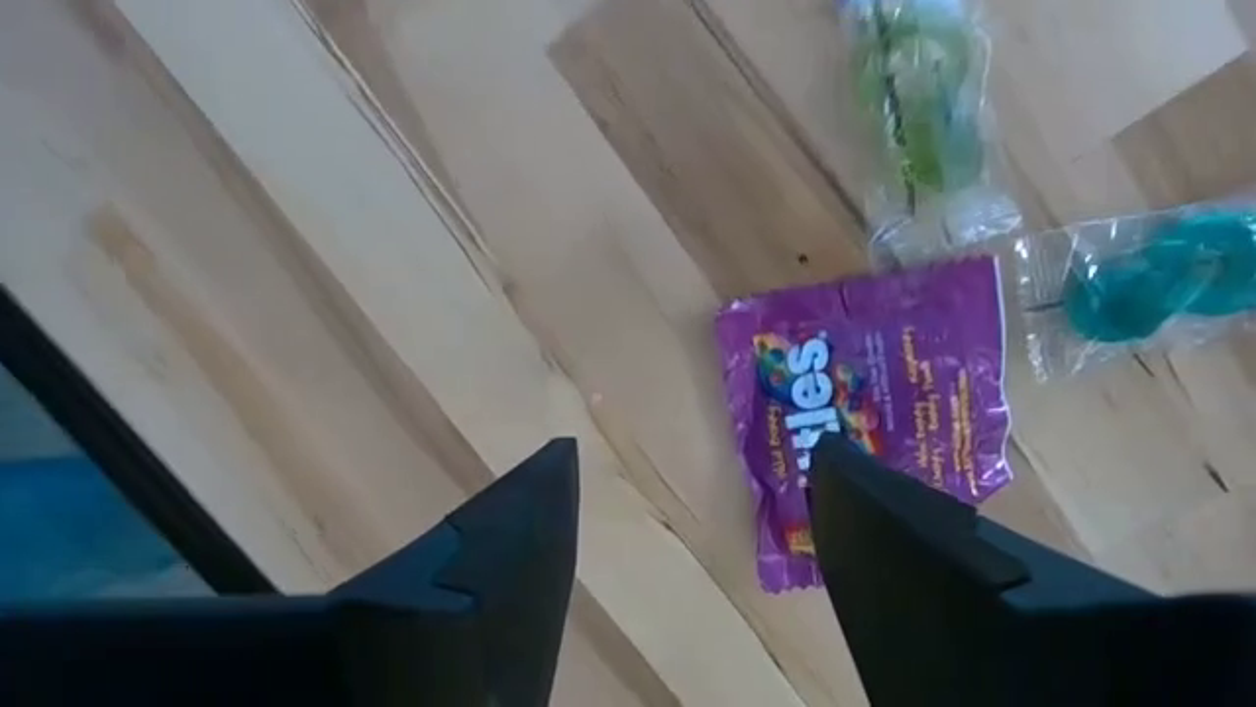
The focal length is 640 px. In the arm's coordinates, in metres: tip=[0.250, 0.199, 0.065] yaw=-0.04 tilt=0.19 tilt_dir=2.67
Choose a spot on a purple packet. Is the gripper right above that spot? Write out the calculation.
Purple packet: at (866, 354)
Spot straight below the gripper: (723, 350)
Gap right in the image ≈ 0.038 m
Gap up in the image ≈ 0.001 m
Image right, in the arm's axes = (cos(yaw), sin(yaw)) = (cos(-0.04), sin(-0.04)) = (0.999, -0.040)
Image up, in the arm's axes = (-sin(yaw), cos(yaw)) = (0.040, 0.999)
Move = gap right × image right + gap up × image up = 0.038 × (0.999, -0.040) + 0.001 × (0.040, 0.999) = (0.038, -0.001) m
Goal = tip + move = (0.250, 0.199) + (0.038, -0.001) = (0.288, 0.198) m
Distance to move = √(0.038² + (-0.001)²) = 0.038 m
Lined up (within 0.02 m)? 0.038 ≥ 0.02, so no
